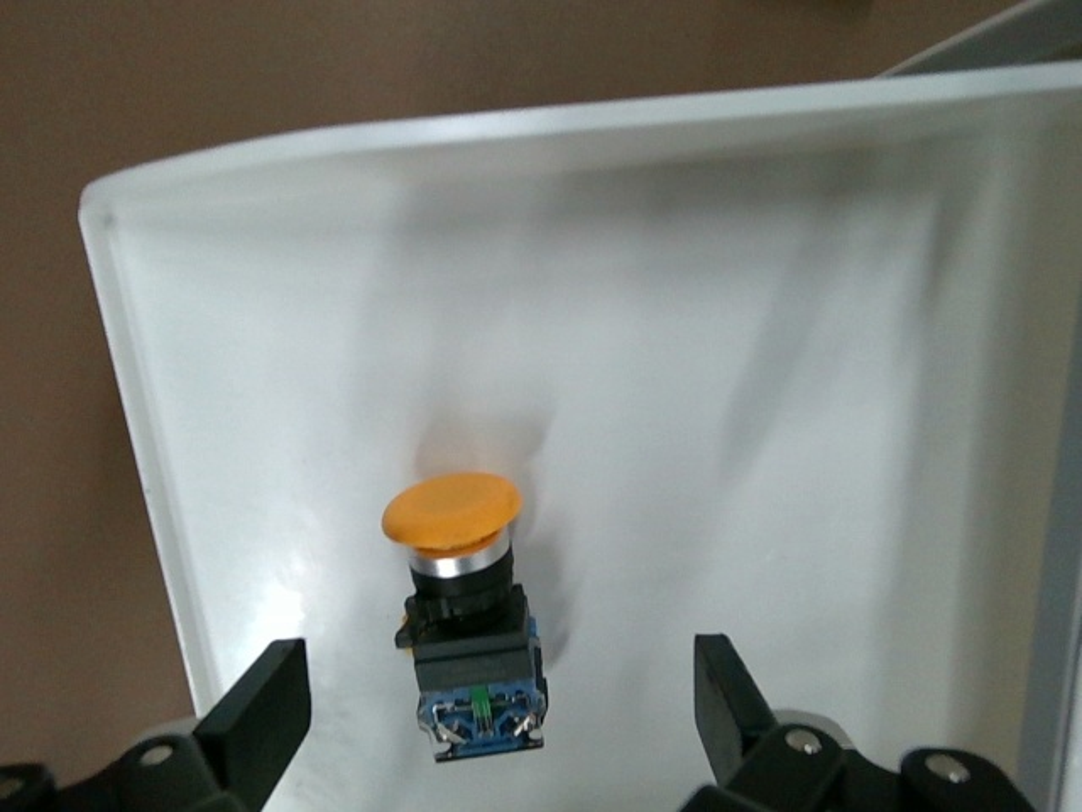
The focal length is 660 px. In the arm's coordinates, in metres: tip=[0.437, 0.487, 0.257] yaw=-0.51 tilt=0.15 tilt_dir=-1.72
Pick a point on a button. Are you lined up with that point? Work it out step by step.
Button: at (460, 596)
Spot straight below the gripper: (502, 618)
Error right in the image ~ -0.011 m
Error up in the image ~ 0.008 m
Image right, in the arm's axes = (cos(yaw), sin(yaw)) = (cos(-0.51), sin(-0.51)) = (0.873, -0.488)
Image up, in the arm's axes = (-sin(yaw), cos(yaw)) = (0.488, 0.873)
Move = error right * image right + error up * image up = -0.011 * (0.873, -0.488) + 0.008 * (0.488, 0.873) = (-0.006, 0.012) m
New position = tip + move = (0.437, 0.487) + (-0.006, 0.012) = (0.431, 0.499) m
Length of the move = sqrt((-0.006)**2 + 0.012**2) = 0.013 m
Lined up (within 0.02 m)? 0.013 < 0.02, so yes
